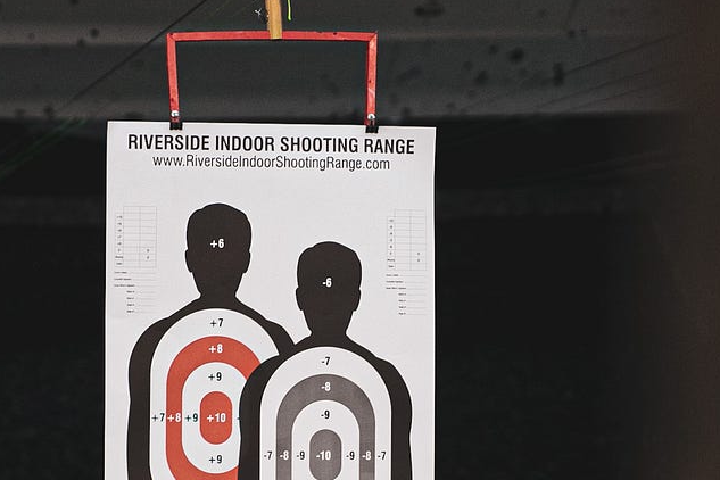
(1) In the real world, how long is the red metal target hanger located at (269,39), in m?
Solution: 0.355m
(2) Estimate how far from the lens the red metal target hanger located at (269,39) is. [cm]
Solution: 299.1cm
